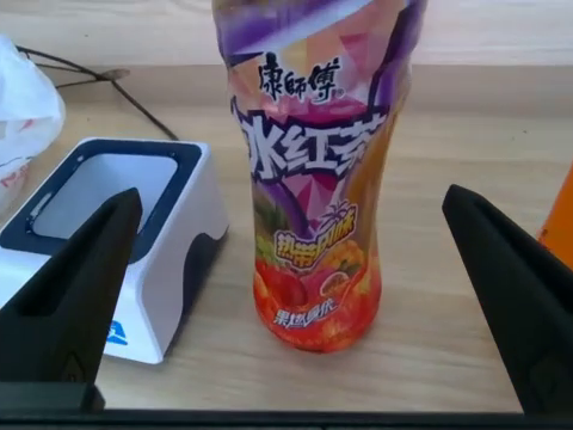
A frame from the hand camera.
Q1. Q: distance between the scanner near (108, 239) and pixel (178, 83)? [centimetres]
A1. about 47.0 cm

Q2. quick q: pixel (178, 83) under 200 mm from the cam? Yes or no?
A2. no

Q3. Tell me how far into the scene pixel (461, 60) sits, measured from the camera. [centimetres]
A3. about 47.8 cm

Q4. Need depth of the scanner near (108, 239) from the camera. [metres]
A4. about 0.092 m

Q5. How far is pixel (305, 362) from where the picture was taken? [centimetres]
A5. about 19.4 cm

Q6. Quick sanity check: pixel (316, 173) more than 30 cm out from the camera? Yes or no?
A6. no

